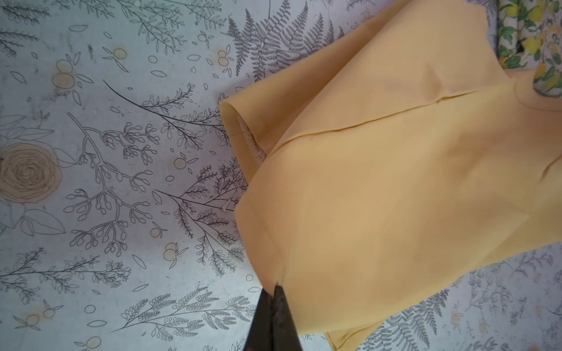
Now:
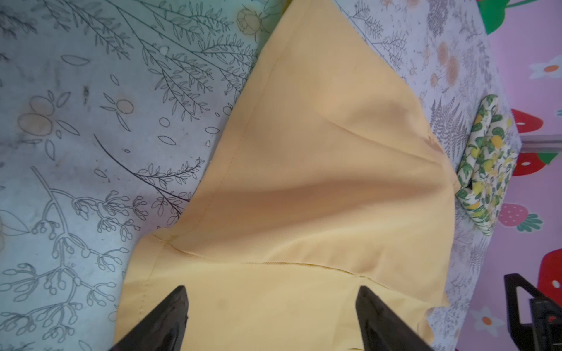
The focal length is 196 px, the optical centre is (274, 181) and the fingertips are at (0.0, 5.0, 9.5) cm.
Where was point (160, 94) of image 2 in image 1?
[144, 38]
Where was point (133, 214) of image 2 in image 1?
[148, 140]
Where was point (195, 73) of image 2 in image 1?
[166, 14]
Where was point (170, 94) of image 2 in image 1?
[151, 35]
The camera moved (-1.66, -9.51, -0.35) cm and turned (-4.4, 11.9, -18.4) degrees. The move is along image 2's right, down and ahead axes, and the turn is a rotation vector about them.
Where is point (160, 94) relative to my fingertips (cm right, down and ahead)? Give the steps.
In image 1: (144, 38)
Lens distortion: small
Without the rotation = (144, 38) rotated by (4.4, -11.9, 18.4) degrees = (134, -63)
Shift in y = -63 - 94 = -157 px
Pixels from centre = -63 - 181 = -244 px
Depth = (focal length · move down - pixels from centre · move ahead) / shift = (196 · (-9.51) - (-244) · (-0.35)) / (-157) = (-1863.96 - 85.4) / (-157) = -1949.36 / (-157) = 12.4 cm
Right of the camera ≈ -7.1 cm
Down from the camera ≈ -5.2 cm
From the fingertips = (right, down, depth) - fingertips = (-7.1, -5.2, 12.4) - (0.0, 5.0, 9.5) = (-7.1, -10.2, 2.9) cm
Between the fingers? no
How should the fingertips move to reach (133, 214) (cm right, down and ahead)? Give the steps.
In image 1: (148, 140)
Lens distortion: small
Without the rotation = (148, 140) rotated by (4.4, -11.9, 18.4) degrees = (104, 62)
Shift in y = 62 - 214 = -152 px
Pixels from centre = 62 - 181 = -119 px
Depth = (focal length · move down - pixels from centre · move ahead) / shift = (196 · (-9.51) - (-119) · (-0.35)) / (-152) = (-1863.96 - 41.65) / (-152) = -1905.61 / (-152) = 12.5 cm
Right of the camera ≈ -8.9 cm
Down from the camera ≈ 1.9 cm
From the fingertips = (right, down, depth) - fingertips = (-8.9, 1.9, 12.5) - (0.0, 5.0, 9.5) = (-8.9, -3.1, 3.0) cm
Between the fingers? no
